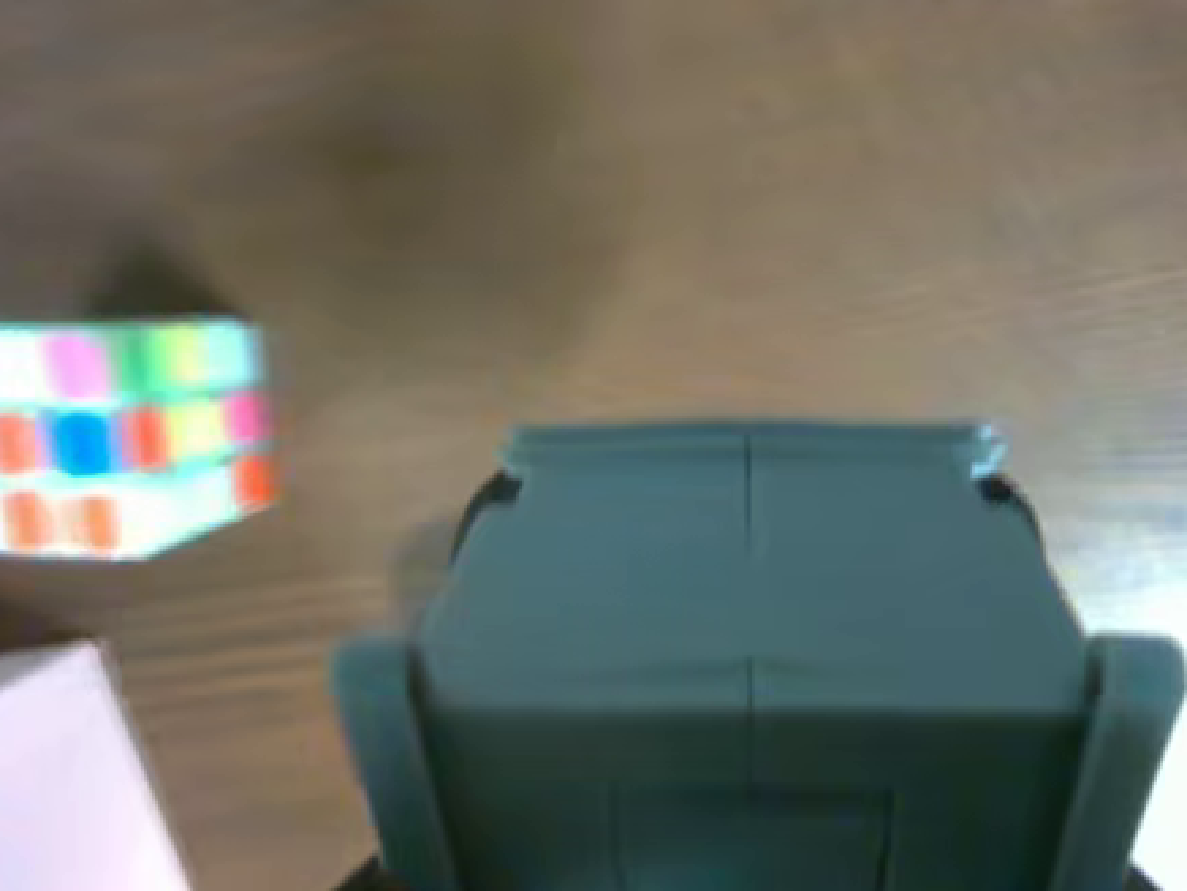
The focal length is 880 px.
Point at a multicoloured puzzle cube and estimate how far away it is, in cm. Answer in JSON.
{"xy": [82, 433], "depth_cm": 20.9}
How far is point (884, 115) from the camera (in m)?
0.23
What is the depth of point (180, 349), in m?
0.23
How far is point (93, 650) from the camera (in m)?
0.29
